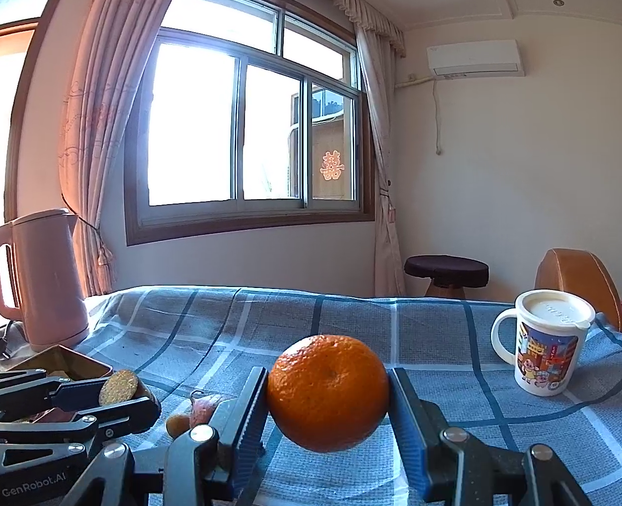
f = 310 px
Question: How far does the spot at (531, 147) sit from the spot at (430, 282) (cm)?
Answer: Approximately 133.0 cm.

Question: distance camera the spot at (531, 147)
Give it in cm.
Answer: Approximately 174.2 cm.

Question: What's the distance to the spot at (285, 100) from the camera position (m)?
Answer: Approximately 1.800 m.

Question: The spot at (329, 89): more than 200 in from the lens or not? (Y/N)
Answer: N.

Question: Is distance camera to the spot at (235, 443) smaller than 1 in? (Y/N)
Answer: N.

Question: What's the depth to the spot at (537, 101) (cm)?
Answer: Approximately 163.1 cm.

